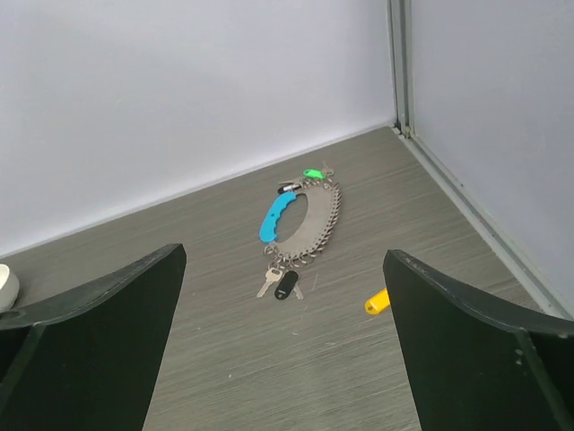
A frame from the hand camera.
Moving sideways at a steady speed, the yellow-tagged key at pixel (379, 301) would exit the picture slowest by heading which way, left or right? left
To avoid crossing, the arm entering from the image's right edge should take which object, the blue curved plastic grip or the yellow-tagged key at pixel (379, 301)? the yellow-tagged key
